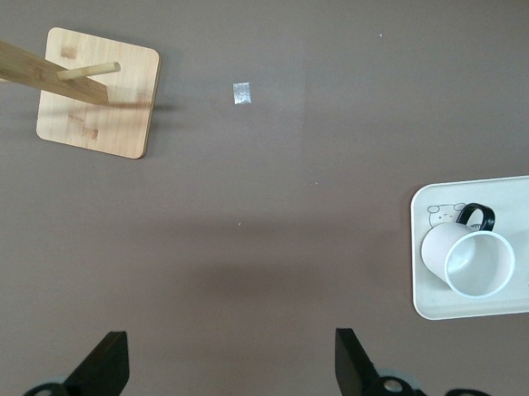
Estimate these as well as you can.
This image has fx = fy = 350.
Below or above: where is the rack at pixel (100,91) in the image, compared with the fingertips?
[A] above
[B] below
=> [A] above
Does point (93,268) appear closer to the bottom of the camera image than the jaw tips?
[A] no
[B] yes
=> [A] no
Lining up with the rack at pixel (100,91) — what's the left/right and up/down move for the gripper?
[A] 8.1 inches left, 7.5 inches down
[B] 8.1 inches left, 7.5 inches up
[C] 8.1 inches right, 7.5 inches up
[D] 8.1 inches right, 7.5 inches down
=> [B] 8.1 inches left, 7.5 inches up
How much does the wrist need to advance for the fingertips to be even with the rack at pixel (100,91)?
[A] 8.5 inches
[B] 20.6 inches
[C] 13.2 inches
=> [C] 13.2 inches
